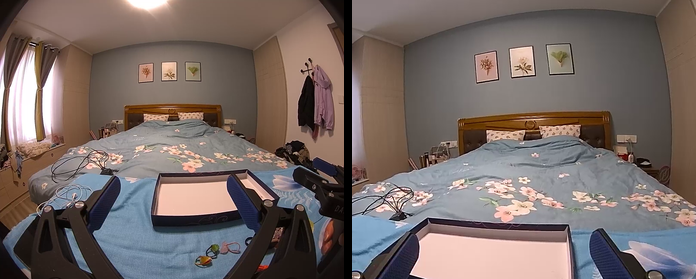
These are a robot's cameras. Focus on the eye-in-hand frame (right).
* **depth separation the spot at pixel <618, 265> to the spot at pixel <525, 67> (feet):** 7.8
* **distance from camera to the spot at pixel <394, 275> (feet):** 0.2
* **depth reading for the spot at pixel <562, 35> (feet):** 7.7
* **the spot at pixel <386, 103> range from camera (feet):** 8.0
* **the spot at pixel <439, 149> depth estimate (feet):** 8.7
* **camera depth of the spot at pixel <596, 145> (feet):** 7.3
